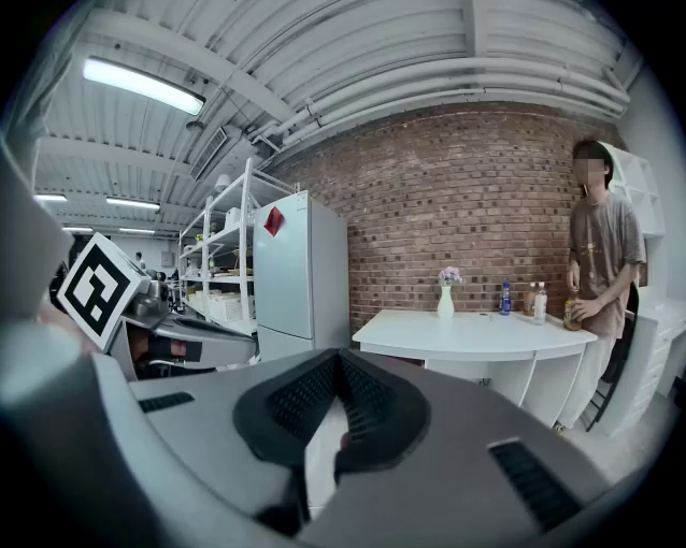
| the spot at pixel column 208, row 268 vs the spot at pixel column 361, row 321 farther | spot at pixel column 208, row 268 |
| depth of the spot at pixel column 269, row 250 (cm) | 100.0 |
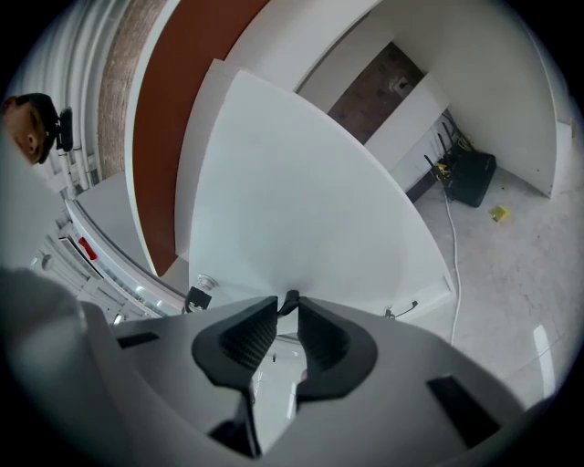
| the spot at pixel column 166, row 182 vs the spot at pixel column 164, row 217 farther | spot at pixel column 164, row 217 |
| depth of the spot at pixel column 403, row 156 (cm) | 41.0 |
